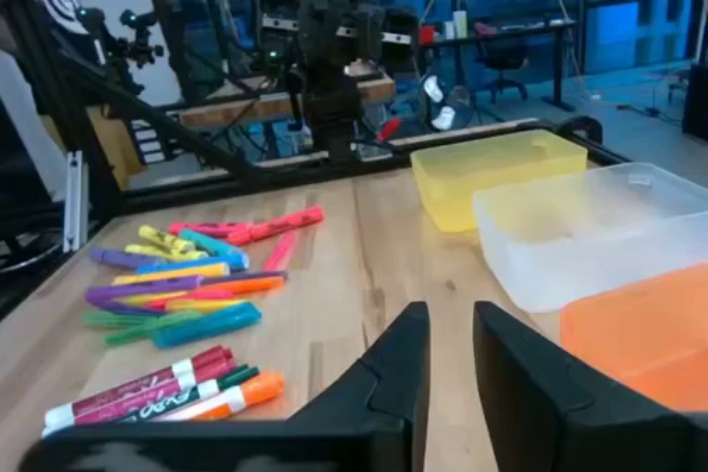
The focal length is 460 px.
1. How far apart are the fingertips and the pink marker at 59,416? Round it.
The gap is 33 centimetres.
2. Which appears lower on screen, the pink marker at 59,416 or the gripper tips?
In the image, the pink marker at 59,416 appears lower than the gripper tips.
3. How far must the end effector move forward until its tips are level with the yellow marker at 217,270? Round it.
34 centimetres from the fingertips.
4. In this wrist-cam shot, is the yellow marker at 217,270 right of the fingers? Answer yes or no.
no
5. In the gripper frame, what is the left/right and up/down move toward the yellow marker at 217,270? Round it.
You'd move 22 centimetres to the left and 13 centimetres down.
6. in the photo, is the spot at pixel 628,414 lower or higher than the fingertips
In the photo, the spot at pixel 628,414 appears lower than the fingertips.
